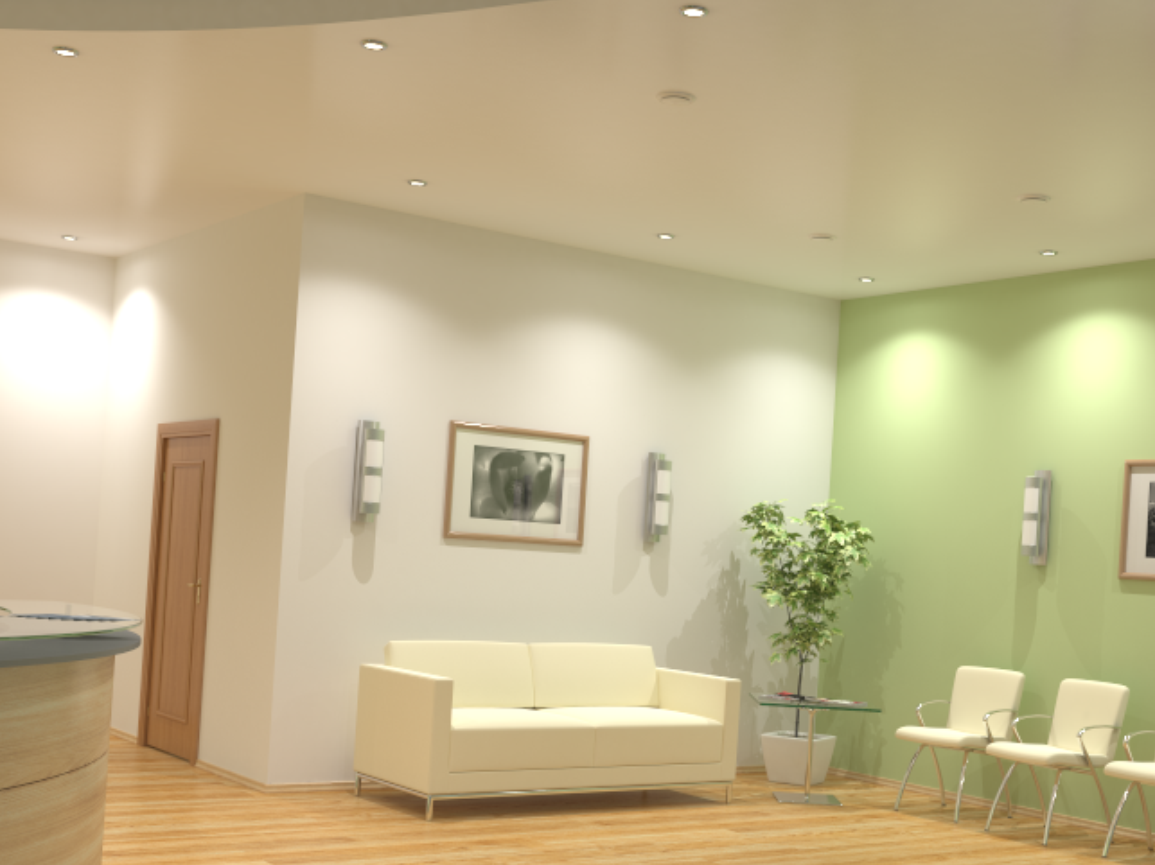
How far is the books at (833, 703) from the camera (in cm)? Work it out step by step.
Endpoints: (800, 703), (873, 706)
Physical span ≈ 44.6 cm
Span in pixels = √((873 − 800)² + (706 − 703)²) = 73 px
Focal length ≈ 1590 px
Distance = focal length × physical span / span in pixels = 1590 × 44.6 / 73 = 971.4 cm
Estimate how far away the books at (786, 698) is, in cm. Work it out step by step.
Endpoints: (757, 699), (810, 699)
Physical span ≈ 32.8 cm
Span in pixels = 810 − 757 = 53 px
Distance = focal length × physical span / span in pixels = 1590 × 32.8 / 53 = 984.0 cm
